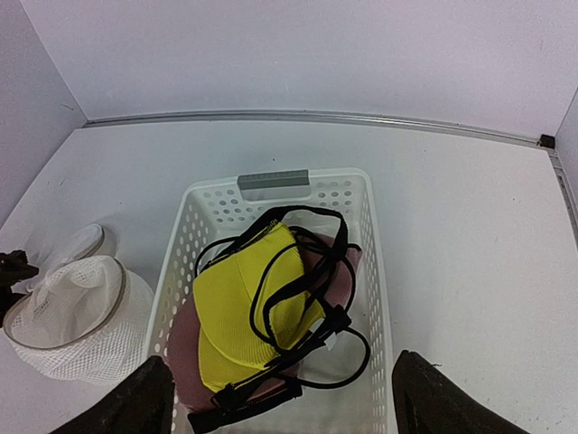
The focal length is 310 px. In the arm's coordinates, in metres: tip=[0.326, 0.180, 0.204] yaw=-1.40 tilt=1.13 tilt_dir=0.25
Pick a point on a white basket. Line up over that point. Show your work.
White basket: pixel (218, 210)
Spot straight below the gripper: (323, 406)
Offset right in the image ≈ -0.111 m
Offset up in the image ≈ 0.222 m
Image right, in the arm's axes = (cos(yaw), sin(yaw)) = (cos(-1.40), sin(-1.40)) = (0.170, -0.985)
Image up, in the arm's axes = (-sin(yaw), cos(yaw)) = (0.985, 0.170)
Move = offset right × image right + offset up × image up = -0.111 × (0.170, -0.985) + 0.222 × (0.985, 0.170) = (0.200, 0.147) m
New position = tip + move = (0.326, 0.180) + (0.200, 0.147) = (0.526, 0.327) m
Distance to move = √(0.200² + 0.147²) = 0.248 m
Lined up before the move (within 0.02 m)? 0.248 ≥ 0.02, so no
